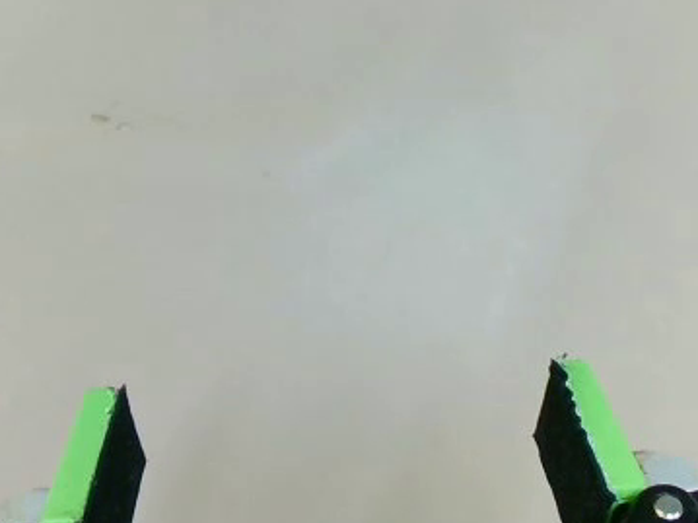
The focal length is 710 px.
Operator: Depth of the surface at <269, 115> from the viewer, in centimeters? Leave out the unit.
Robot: 34.7
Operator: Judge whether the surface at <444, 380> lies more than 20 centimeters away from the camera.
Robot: Yes.
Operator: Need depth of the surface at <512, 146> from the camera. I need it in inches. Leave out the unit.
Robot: 13.5
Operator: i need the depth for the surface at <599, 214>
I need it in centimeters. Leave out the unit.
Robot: 33.9
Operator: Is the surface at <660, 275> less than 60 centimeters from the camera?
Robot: Yes.
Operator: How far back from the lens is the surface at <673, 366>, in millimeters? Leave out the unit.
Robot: 330
